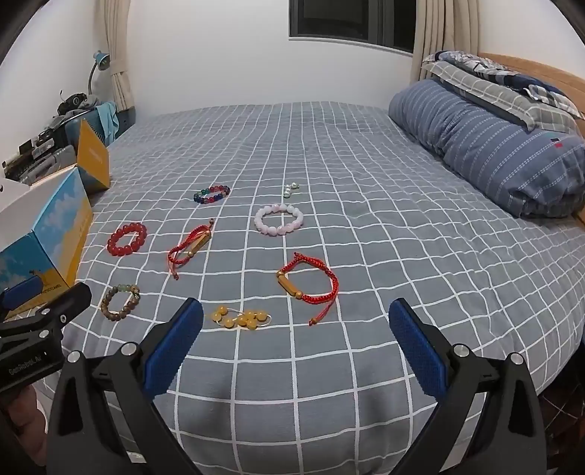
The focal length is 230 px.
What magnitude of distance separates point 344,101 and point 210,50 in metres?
0.80

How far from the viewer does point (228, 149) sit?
2.141 feet

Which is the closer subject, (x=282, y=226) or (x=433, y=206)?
(x=282, y=226)

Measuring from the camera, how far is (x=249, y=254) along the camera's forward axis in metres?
0.28

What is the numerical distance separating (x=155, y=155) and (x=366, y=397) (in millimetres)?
870

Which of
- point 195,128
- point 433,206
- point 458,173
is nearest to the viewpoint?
point 433,206

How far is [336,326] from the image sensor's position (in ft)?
0.66

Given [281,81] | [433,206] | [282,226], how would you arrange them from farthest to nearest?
1. [281,81]
2. [433,206]
3. [282,226]

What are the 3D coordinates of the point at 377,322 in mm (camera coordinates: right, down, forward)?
(83, 83, 204)

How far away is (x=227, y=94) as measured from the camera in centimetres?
103.8

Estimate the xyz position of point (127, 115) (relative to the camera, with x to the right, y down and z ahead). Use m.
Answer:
(-1.027, -0.755, 1.004)

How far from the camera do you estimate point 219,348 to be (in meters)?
0.18

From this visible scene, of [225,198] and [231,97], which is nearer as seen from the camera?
[225,198]

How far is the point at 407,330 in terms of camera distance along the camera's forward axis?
0.09m

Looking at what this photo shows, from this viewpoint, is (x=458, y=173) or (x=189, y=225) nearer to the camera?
(x=189, y=225)

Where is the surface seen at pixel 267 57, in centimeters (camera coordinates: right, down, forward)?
(-13.9, -93.0, 92.2)

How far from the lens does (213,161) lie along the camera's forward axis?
0.56 metres

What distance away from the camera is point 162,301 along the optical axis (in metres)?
0.22

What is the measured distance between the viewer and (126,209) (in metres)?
0.37

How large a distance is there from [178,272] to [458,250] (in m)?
0.39

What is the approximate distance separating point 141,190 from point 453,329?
23.74 inches

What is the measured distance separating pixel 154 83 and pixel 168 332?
58.37 inches

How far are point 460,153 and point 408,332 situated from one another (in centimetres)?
63.4
